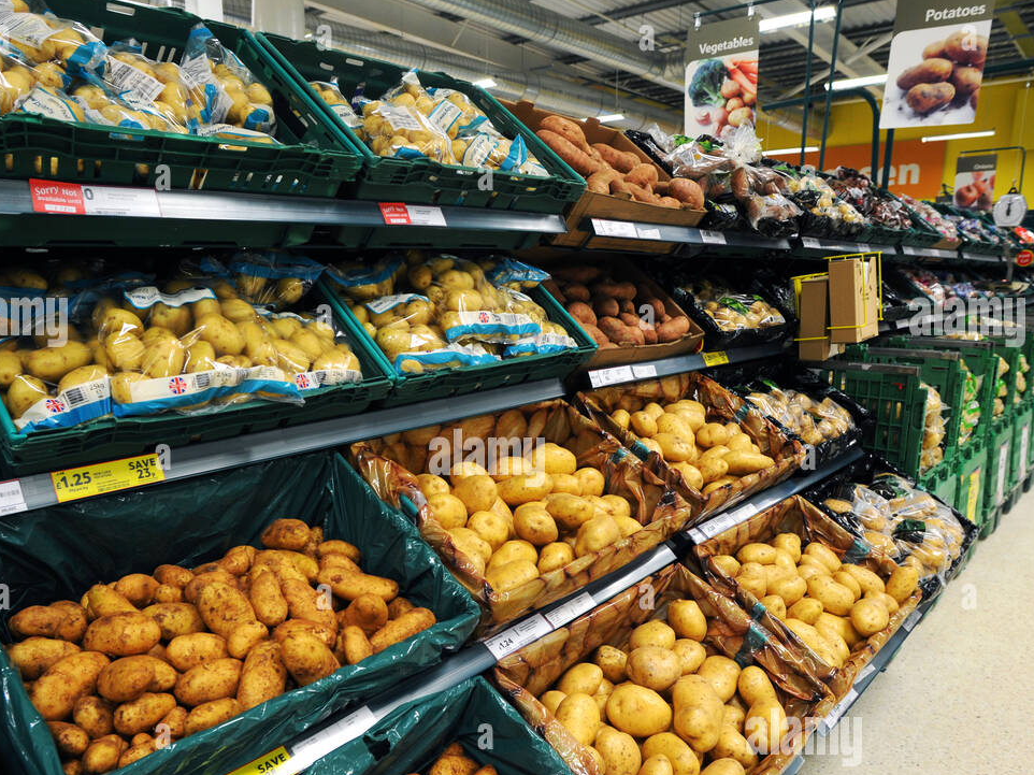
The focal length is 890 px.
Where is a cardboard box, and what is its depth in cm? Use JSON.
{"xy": [608, 201], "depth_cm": 142.4}
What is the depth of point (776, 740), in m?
1.250
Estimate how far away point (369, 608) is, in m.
1.049
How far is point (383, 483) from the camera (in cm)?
120.8
